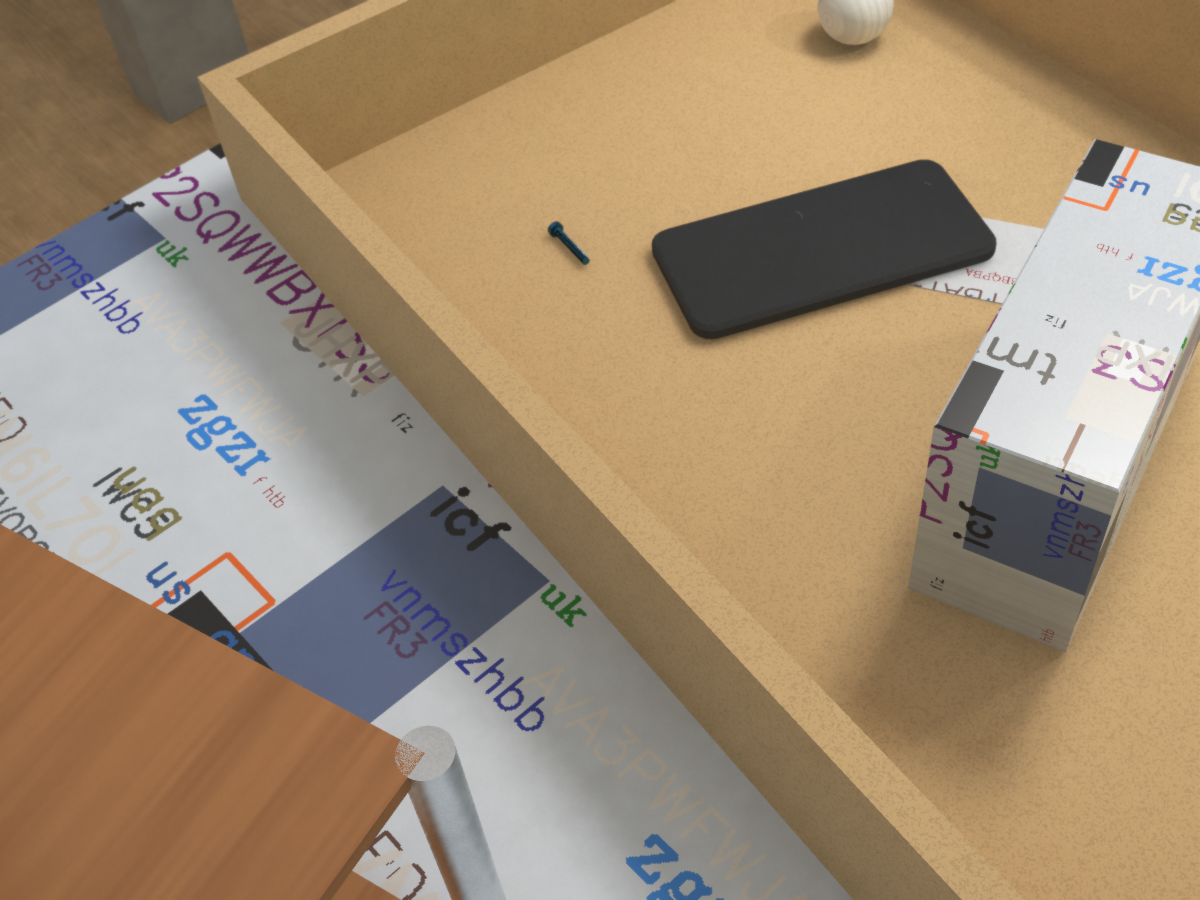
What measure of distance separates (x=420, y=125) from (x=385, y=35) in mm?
60

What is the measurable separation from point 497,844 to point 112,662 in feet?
0.56

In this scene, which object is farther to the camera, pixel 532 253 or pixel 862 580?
pixel 532 253

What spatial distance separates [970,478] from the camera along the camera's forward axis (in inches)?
18.85

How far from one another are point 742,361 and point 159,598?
10.48 inches

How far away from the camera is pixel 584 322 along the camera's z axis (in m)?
0.65

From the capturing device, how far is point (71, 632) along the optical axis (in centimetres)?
38.4

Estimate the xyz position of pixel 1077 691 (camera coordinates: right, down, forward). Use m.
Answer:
(0.172, 0.087, 0.511)

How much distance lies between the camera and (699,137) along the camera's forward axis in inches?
28.65

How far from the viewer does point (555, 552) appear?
0.56m

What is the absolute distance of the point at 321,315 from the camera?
67.0 cm

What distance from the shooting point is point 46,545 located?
0.59 metres

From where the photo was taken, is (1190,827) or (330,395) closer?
(1190,827)

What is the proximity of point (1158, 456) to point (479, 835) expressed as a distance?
338mm

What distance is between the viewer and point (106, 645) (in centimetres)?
38.1

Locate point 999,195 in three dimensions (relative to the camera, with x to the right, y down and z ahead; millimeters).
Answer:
(192, -123, 682)

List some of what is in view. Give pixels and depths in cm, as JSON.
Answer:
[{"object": "box", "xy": [1065, 399], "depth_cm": 47.2}, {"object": "phone", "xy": [820, 248], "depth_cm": 65.5}]

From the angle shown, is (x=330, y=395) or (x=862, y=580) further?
(x=330, y=395)
